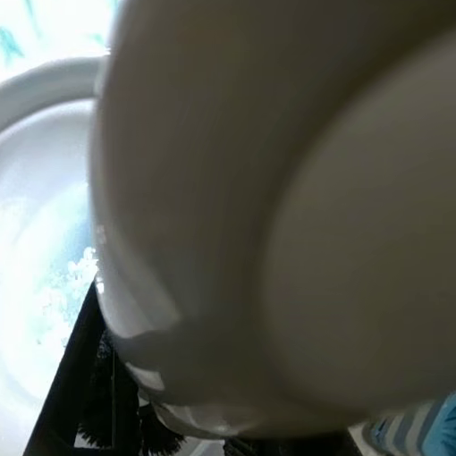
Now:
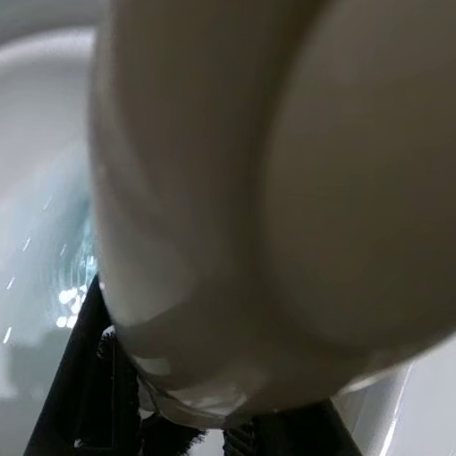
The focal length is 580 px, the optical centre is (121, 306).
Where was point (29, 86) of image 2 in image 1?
[64, 133]
